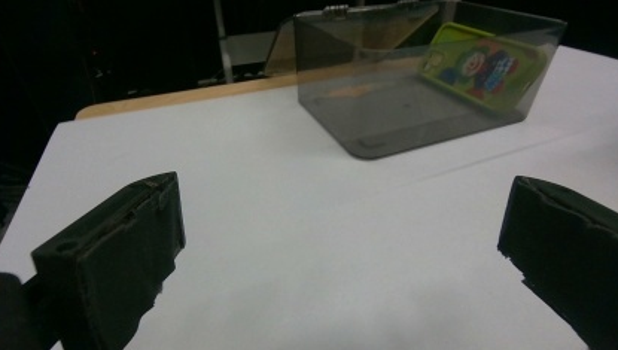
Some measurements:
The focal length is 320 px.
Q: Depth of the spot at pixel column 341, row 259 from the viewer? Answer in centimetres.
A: 20.6cm.
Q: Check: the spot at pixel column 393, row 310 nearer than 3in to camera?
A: No.
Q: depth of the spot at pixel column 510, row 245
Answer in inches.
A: 3.3in.
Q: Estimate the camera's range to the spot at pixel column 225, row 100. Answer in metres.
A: 0.409m.
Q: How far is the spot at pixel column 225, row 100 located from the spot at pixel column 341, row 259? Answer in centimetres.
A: 28.1cm.
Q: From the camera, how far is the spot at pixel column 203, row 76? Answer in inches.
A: 63.5in.
